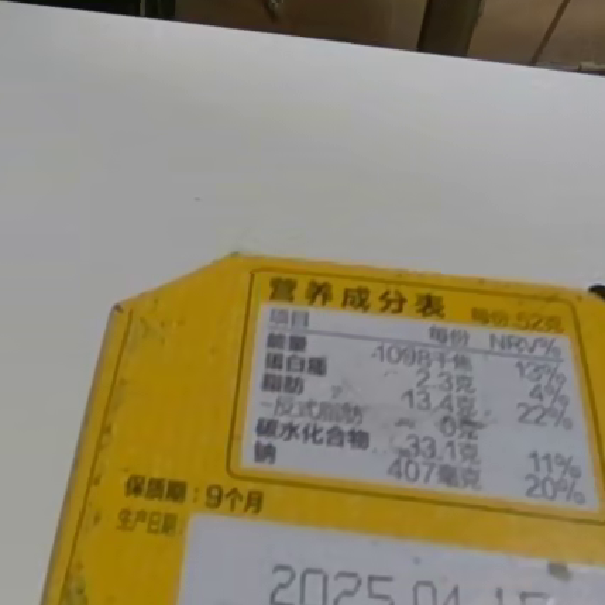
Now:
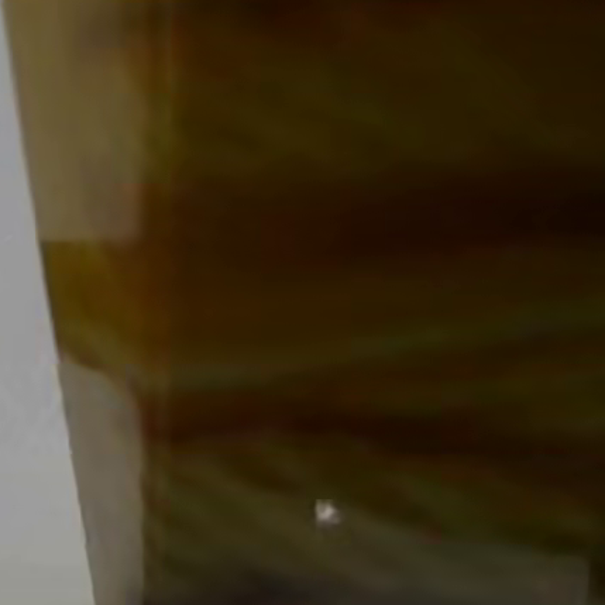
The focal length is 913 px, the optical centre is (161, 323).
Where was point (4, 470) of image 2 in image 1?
out of view
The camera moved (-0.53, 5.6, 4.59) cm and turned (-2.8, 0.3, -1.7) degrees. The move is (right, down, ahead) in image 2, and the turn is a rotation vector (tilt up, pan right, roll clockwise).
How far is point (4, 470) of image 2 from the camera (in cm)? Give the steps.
Match in image 1: out of view, so can't triangulate
Estimated depth ≈ 24.0 cm
